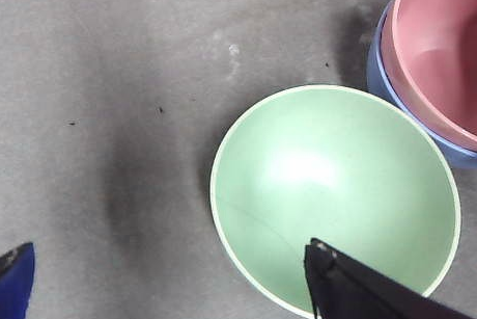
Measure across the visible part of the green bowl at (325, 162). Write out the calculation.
True size: about 14.1 cm
Edge pixels: (214, 219), (451, 174)
Apparent size = sqrt((451 - 214)^2 + (219 - 174)^2) = 241 px
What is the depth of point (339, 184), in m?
0.349
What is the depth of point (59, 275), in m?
0.348
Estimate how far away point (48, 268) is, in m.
0.350
